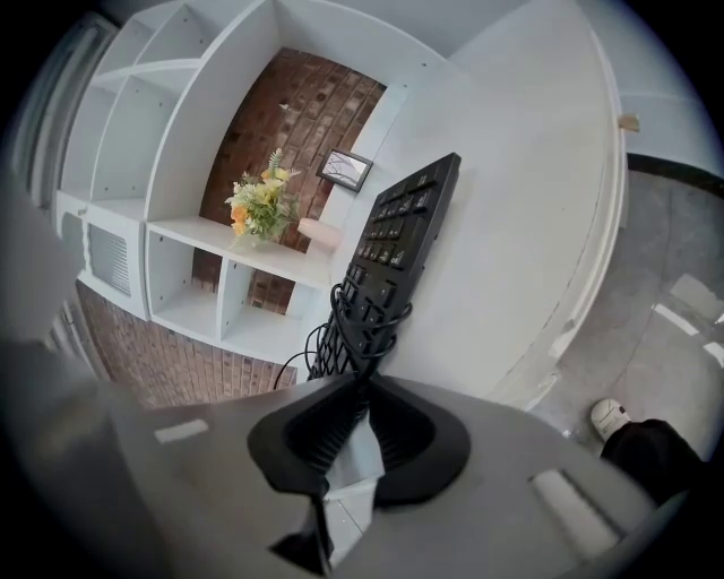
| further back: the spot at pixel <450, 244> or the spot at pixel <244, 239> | The spot at pixel <244, 239> |
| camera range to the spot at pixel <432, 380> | 0.10 metres |
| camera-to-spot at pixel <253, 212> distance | 0.30 metres |
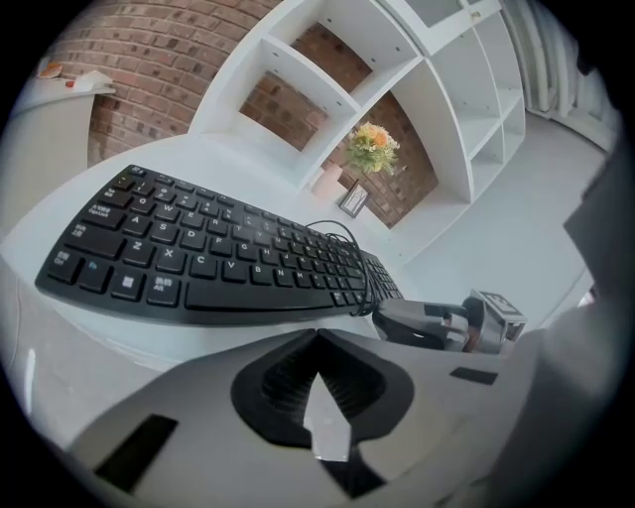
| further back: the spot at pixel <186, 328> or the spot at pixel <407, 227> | The spot at pixel <407, 227> |
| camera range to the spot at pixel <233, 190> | 0.19 metres |
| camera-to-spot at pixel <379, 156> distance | 0.35 metres |
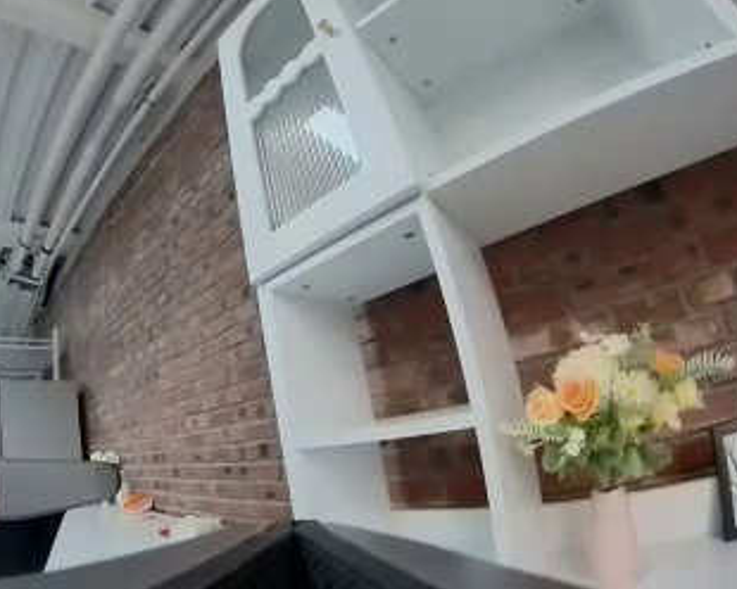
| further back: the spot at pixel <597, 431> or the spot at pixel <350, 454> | The spot at pixel <350, 454> |
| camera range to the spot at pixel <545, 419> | 0.32 metres |
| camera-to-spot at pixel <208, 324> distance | 1.08 metres |
